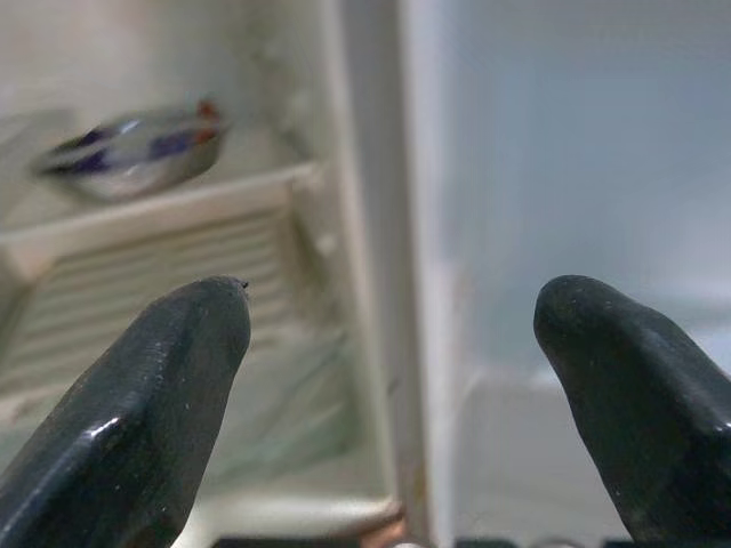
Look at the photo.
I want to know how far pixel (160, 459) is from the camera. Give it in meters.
About 0.064 meters from the camera.
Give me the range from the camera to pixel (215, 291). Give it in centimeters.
Close to 8.4 centimeters.
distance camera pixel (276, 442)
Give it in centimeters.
Depth: 53.3 centimeters.
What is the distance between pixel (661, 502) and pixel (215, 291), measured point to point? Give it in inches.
Close to 3.0 inches.
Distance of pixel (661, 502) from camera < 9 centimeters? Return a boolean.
true
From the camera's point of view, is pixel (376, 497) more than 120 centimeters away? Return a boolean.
false
